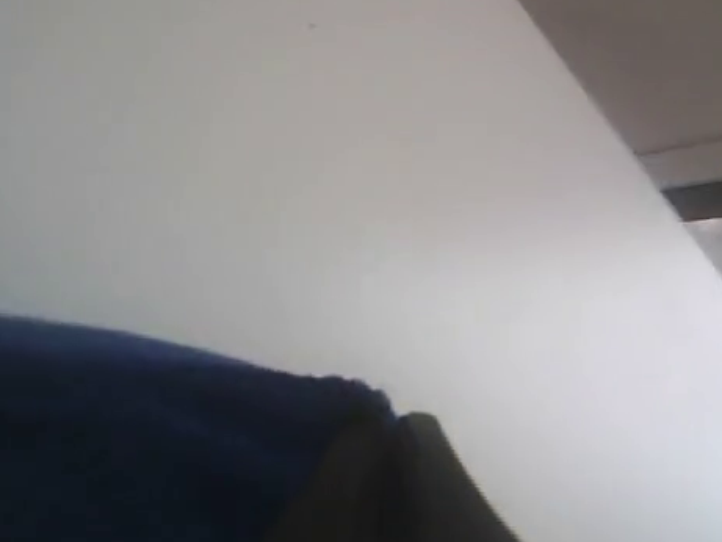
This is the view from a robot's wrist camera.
### How far off is the spot at pixel (559, 370) from whoever took this picture? Reply in plain English.
30.8 cm.

### Please compare the spot at pixel (16, 155) and the spot at pixel (251, 133) and say which is nearer to the camera. Reply in plain English.
Should be the spot at pixel (16, 155).

### Which is the more faraway one, the spot at pixel (55, 284) or the spot at pixel (461, 285)? Reply in plain English.
I'd go with the spot at pixel (461, 285).

### What's the distance from my viewpoint to the spot at pixel (390, 240)? Reply in plain English.
Close to 27.1 cm.

### Let me know whether the spot at pixel (564, 381) is farther from the camera than 50 cm. Return a boolean.
false

